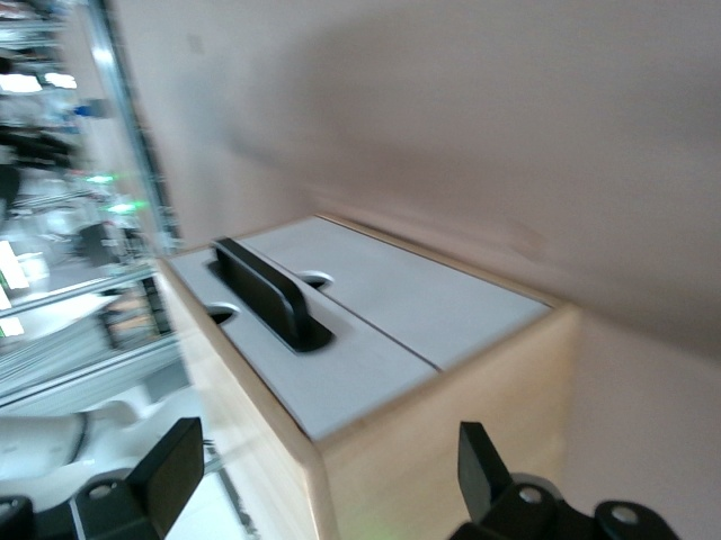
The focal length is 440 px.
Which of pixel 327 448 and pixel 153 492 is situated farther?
pixel 327 448

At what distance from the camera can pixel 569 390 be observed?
0.306 metres

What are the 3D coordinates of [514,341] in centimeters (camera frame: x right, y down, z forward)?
(8.6, 4.0, 24.8)

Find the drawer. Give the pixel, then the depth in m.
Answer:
(338, 388), 0.227 m

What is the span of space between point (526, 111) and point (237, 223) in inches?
26.28

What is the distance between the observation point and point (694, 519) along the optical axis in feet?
0.853

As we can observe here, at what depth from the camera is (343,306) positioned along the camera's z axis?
1.012 ft

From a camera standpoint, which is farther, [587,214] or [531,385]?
[531,385]

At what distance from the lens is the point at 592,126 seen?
0.232 meters

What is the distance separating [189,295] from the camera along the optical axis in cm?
35.1

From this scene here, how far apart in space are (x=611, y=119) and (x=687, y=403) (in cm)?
16.1

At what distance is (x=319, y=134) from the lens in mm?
475

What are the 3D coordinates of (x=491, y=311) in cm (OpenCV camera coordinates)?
(8.2, 2.5, 27.9)

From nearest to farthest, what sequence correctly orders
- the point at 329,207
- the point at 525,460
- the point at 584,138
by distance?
the point at 584,138
the point at 525,460
the point at 329,207

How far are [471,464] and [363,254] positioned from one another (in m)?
0.268

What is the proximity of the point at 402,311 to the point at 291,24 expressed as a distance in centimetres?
34.0

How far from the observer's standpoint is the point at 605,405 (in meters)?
0.285

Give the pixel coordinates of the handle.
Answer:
[270,296]

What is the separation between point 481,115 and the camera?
0.289 metres
